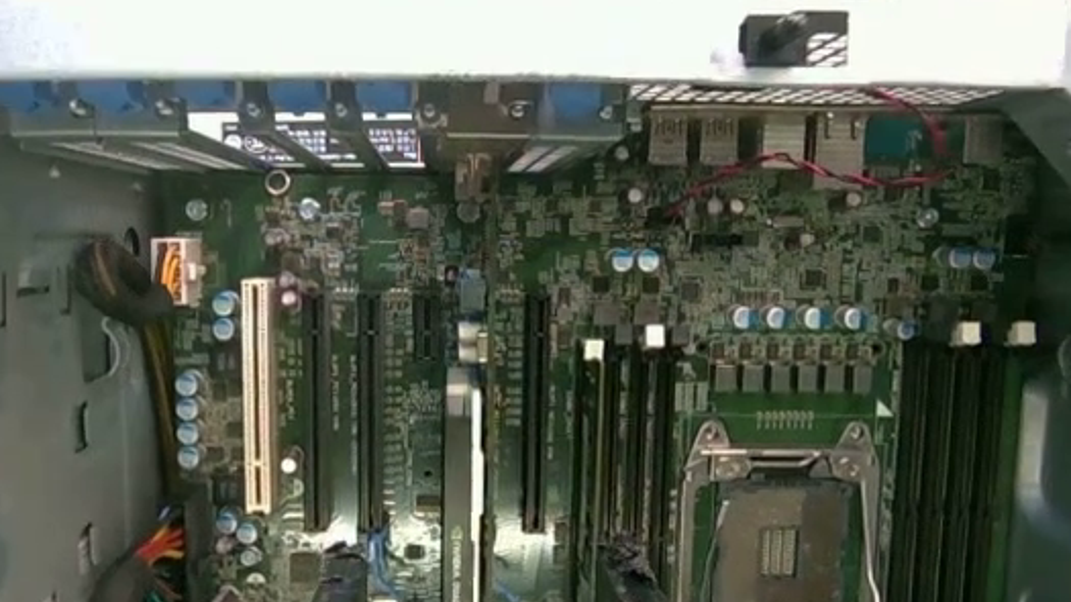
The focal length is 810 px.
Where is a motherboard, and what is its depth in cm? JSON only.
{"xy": [686, 347], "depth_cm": 29.9}
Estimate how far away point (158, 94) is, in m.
0.183
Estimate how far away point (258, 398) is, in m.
0.293
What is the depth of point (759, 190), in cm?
29.4
